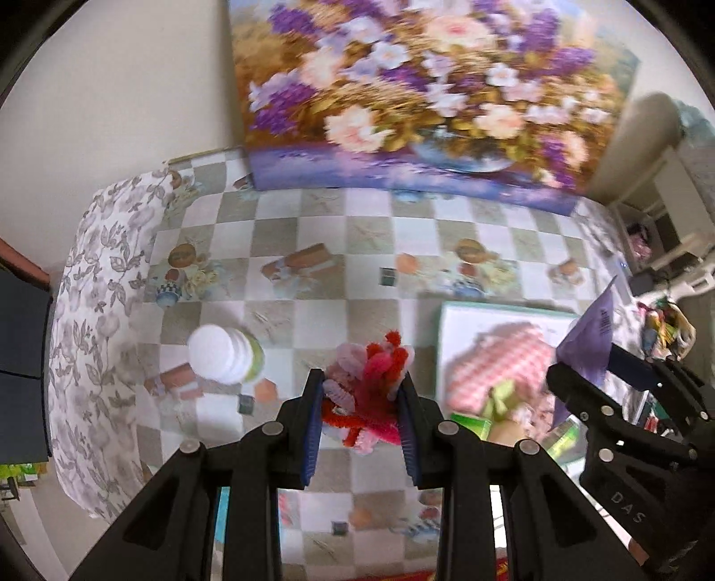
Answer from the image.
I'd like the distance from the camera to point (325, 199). Approximately 38.6 centimeters
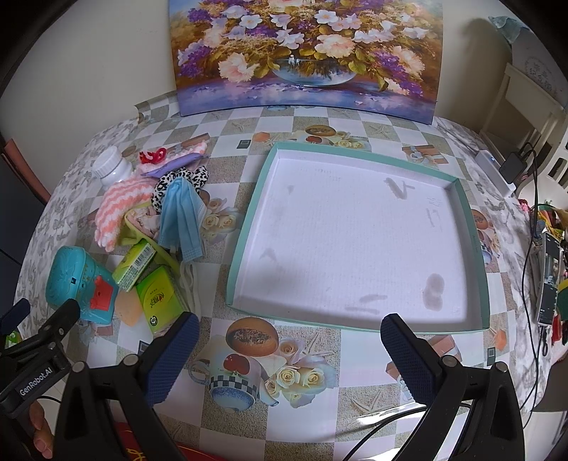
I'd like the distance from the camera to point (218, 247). Approximately 25.0 centimeters
